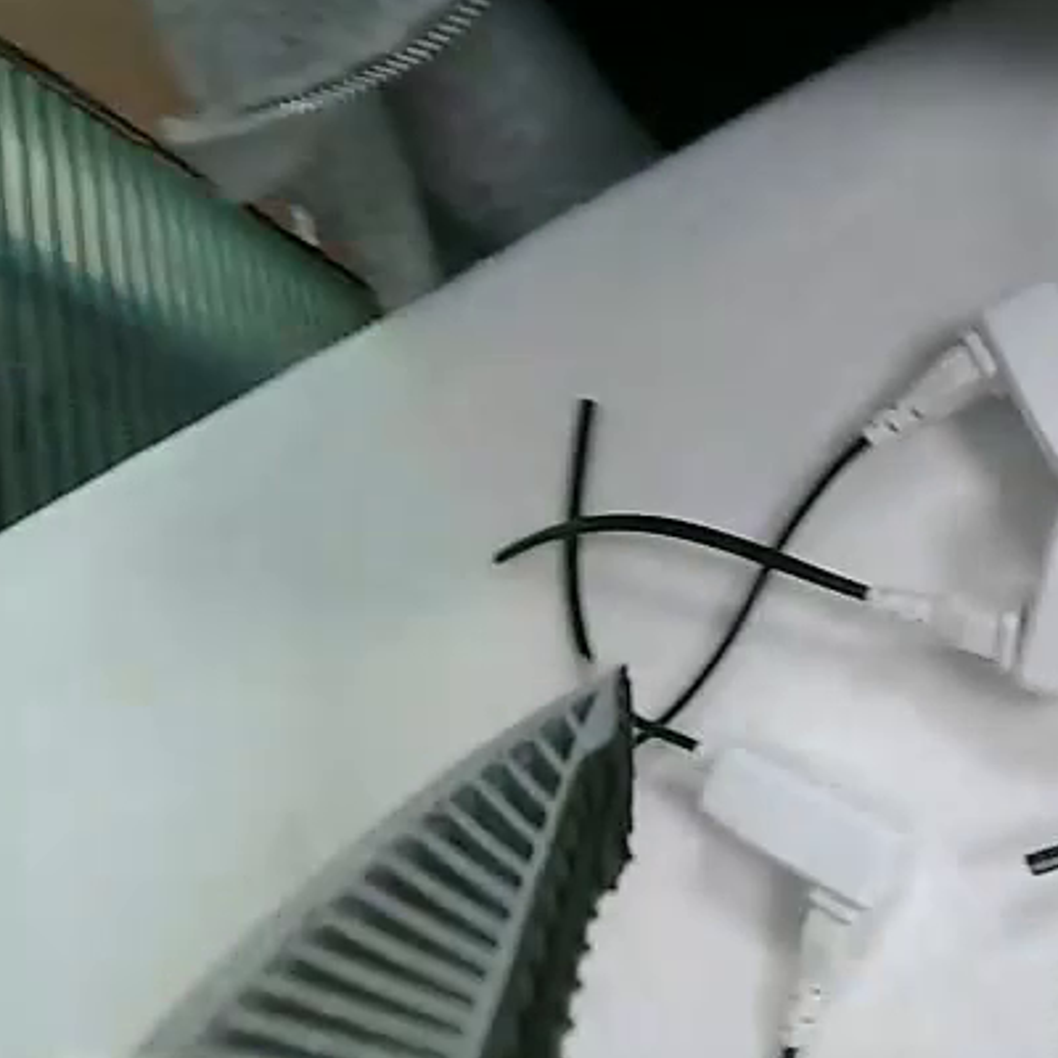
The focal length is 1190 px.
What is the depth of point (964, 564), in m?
0.299
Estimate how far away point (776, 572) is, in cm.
31.5
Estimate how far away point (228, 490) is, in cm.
39.2
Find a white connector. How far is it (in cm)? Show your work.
Pixel: (958, 376)
Edges: (874, 443), (991, 356)
Apparent span = sqrt((991 - 874)^2 + (443 - 356)^2) = 146 px
Real span: about 3.7 cm
Distance from the camera = focal length * real span / apparent span = 1190 * 3.7 / 146 = 30.2 cm
